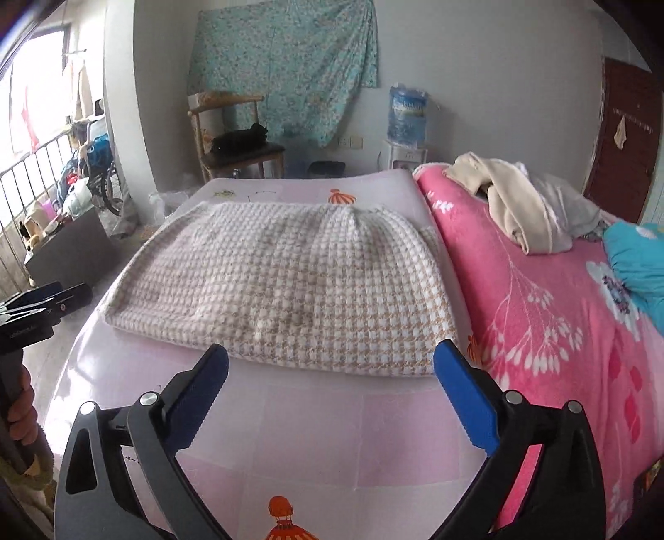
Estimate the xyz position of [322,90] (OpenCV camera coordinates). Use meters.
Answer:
(-0.043, -1.206, 1.355)

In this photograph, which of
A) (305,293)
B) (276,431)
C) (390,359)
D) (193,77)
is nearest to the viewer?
(276,431)

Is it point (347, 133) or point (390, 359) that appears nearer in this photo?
point (390, 359)

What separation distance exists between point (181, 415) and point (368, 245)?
287 mm

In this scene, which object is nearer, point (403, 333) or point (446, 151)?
point (403, 333)

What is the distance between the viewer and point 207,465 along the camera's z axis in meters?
0.160

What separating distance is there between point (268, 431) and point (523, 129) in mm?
2341

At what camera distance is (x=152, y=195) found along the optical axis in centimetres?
118.2

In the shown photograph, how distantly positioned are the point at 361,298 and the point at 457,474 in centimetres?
21.0

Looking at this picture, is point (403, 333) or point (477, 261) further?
point (477, 261)

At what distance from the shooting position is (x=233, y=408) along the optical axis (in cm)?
20.6

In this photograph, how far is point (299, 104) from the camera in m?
1.426

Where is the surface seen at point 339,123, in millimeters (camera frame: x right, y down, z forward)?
(74, -1024, 1521)

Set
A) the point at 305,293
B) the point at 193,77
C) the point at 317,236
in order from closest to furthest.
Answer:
the point at 305,293 < the point at 317,236 < the point at 193,77

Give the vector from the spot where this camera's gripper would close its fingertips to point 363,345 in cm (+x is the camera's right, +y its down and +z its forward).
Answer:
(3.2, 3.3, 11.1)

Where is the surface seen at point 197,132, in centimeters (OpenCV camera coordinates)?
(-69.7, -75.6, 107.2)

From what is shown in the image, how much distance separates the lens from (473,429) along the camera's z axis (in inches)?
2.61

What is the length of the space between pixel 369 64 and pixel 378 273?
1.655 metres

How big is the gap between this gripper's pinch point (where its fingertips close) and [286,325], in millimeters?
131

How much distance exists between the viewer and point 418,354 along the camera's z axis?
231mm

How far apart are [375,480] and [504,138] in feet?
7.196

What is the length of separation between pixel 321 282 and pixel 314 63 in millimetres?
1661

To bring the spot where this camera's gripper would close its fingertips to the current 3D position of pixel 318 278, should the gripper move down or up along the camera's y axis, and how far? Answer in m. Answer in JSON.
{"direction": "up", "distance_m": 0.033}

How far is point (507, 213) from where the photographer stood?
0.398m

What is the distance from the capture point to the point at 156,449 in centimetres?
4.3

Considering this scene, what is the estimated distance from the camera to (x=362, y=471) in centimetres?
17.0

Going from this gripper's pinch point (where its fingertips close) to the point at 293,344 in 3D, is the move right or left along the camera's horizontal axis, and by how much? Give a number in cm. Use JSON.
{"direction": "left", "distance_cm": 3.6}
